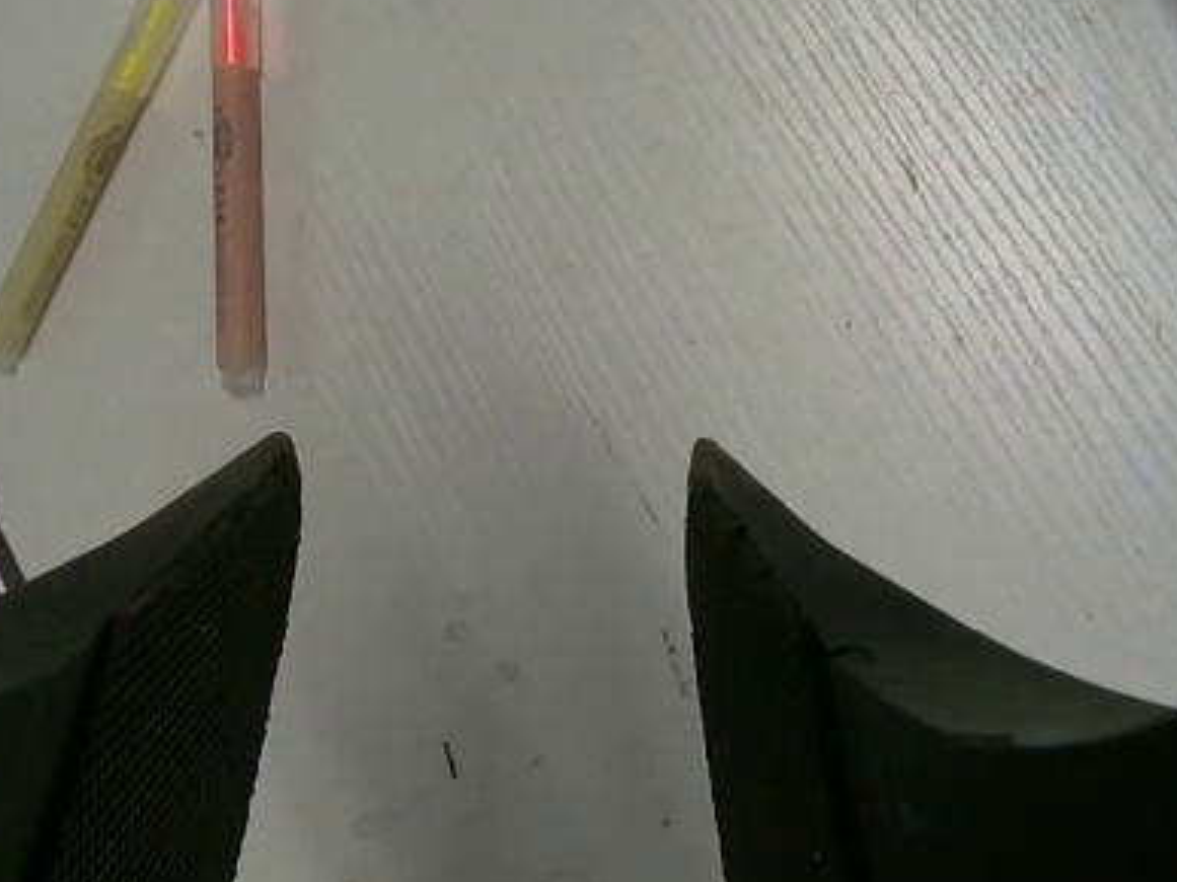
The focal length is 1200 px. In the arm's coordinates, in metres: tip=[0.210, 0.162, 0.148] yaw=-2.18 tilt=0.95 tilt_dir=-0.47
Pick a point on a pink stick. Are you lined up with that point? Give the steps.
Pink stick: at (238, 180)
Going straight down, the gripper lands at: (625, 433)
Error right in the picture ≈ -0.097 m
Error up in the picture ≈ 0.062 m
Picture right, in the arm's axes = (cos(yaw), sin(yaw)) = (cos(-2.18), sin(-2.18)) = (-0.572, -0.820)
Picture up, in the arm's axes = (-sin(yaw), cos(yaw)) = (0.820, -0.572)
Move = error right × picture right + error up × picture up = -0.097 × (-0.572, -0.820) + 0.062 × (0.820, -0.572) = (0.106, 0.044) m
Target = tip + move = (0.210, 0.162) + (0.106, 0.044) = (0.316, 0.206) m
Length of the move = √(0.106² + 0.044²) = 0.115 m
Lined up (within 0.02 m)? 0.115 ≥ 0.02, so no
